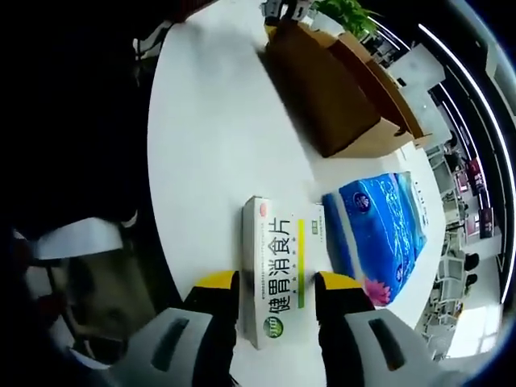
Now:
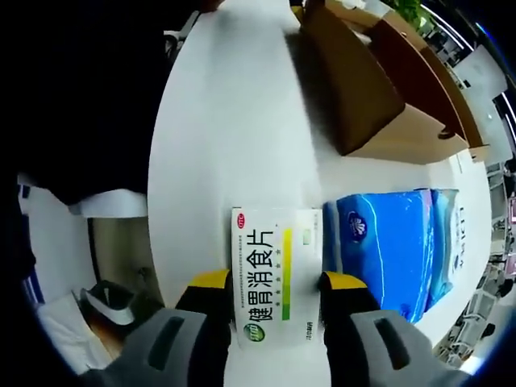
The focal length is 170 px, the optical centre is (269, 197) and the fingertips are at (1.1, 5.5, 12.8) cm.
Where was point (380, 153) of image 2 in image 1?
[351, 153]
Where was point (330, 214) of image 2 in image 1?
[331, 204]
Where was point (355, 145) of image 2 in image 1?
[337, 148]
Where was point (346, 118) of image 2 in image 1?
[326, 127]
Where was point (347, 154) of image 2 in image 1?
[330, 156]
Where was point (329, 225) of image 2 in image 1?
[331, 214]
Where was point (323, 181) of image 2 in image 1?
[317, 179]
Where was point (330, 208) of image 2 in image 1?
[332, 198]
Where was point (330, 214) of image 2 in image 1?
[332, 203]
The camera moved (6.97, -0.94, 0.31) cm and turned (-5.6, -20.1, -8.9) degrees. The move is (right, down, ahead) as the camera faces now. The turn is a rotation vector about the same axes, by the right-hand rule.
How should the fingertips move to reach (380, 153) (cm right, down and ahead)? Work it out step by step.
In image 1: (351, 153)
Lens distortion: significant, but it mostly cancels in the depth
Without the rotation = (351, 153) rotated by (5.6, 20.1, 8.9) degrees = (460, 142)
Disparity in x = 460 - 380 = 80 px
Pixels from centre = 460 - 269 = 191 px
Depth = (focal length * move right - pixels from centre * move ahead) / disparity = (170 * 6.97 - 191 * 0.31) / 80 = (1184.9 - 59.21) / 80 = 1125.69 / 80 = 14.1 cm
Right of the camera ~ 11.1 cm
Down from the camera ~ -4.4 cm
Offset = (right, down, depth) - fingertips = (11.1, -4.4, 14.1) - (1.1, 5.5, 12.8) = (10.0, -9.9, 1.3) cm
Would the fingertips close on that exact spot? no
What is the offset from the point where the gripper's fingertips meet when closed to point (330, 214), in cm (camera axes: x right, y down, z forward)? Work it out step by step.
In image 1: (331, 204)
Lens distortion: small
Without the rotation = (331, 204) rotated by (5.6, 20.1, 8.9) degrees = (411, 204)
Disparity in x = 411 - 330 = 81 px
Pixels from centre = 411 - 269 = 142 px
Depth = (focal length * move right - pixels from centre * move ahead) / disparity = (170 * 6.97 - 142 * 0.31) / 81 = (1184.9 - 44.02) / 81 = 1140.88 / 81 = 14.1 cm
Right of the camera = (x - centre x) * depth / focal length = (330 - 269) * 14.1 / 170 = 5.1 cm
Down from the camera = (y - centre y) * depth / focal length = (214 - 197) * 14.1 / 170 = 1.4 cm
Offset = (right, down, depth) - fingertips = (5.1, 1.4, 14.1) - (1.1, 5.5, 12.8) = (4.0, -4.1, 1.3) cm
Would the fingertips close on that exact spot? no
